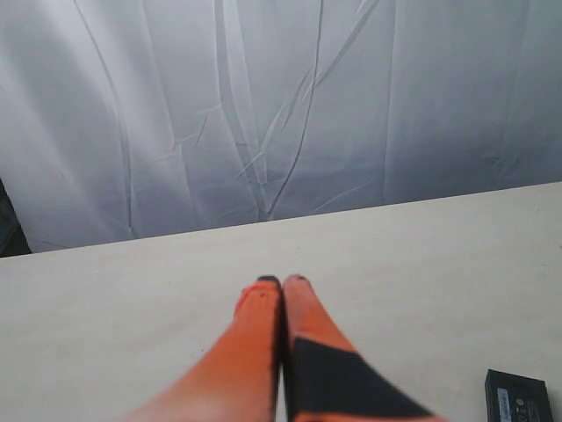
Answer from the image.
Quick one: depth of pixel 332,112?
82.4 centimeters
Quick one: depth of pixel 323,368?
7.4 centimeters
Quick one: depth of pixel 405,232?
71.2 centimeters
Quick one: depth of pixel 385,342?
52.2 centimeters
Quick one: depth of pixel 371,318?
55.5 centimeters
Quick one: depth of pixel 402,105?
83.7 centimeters
Measure pixel 385,342 to pixel 332,112, straight line.
44.9 centimeters
